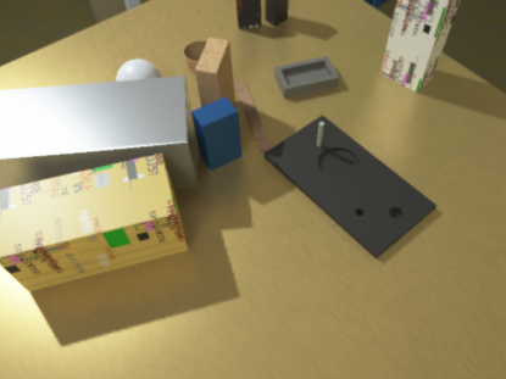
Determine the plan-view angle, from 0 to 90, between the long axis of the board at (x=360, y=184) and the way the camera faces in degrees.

about 37 degrees

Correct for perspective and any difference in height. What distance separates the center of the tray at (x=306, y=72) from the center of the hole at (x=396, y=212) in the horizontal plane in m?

about 0.24 m

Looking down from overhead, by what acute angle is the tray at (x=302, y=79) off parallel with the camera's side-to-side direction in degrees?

about 16 degrees

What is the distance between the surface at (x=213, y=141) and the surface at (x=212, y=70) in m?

about 0.08 m

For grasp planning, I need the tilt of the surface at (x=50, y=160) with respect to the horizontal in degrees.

about 88 degrees

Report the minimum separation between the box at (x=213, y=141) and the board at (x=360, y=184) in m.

about 0.03 m

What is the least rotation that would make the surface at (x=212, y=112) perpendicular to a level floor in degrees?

about 90 degrees

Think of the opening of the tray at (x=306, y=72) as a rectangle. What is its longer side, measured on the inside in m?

about 0.06 m

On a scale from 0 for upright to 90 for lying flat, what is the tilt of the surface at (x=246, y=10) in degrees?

about 0 degrees

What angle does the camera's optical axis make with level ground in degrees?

about 53 degrees

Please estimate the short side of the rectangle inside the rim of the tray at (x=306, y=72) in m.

about 0.03 m

